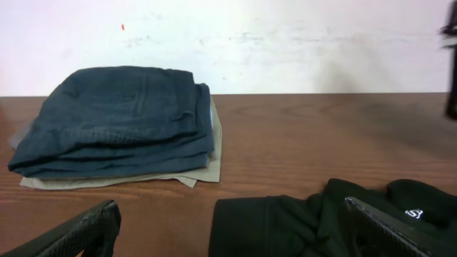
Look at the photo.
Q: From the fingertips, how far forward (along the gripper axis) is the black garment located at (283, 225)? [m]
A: 0.125m.
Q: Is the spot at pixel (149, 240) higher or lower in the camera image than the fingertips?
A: Lower.
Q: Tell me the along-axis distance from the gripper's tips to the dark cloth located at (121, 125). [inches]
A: 8.9in.
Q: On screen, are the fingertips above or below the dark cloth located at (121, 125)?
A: Below.
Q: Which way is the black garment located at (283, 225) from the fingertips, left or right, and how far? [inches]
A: Right by 2.5in.
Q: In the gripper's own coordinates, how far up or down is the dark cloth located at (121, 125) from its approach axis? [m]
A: Down by 0.069m.
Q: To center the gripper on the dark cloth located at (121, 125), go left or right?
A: Left.
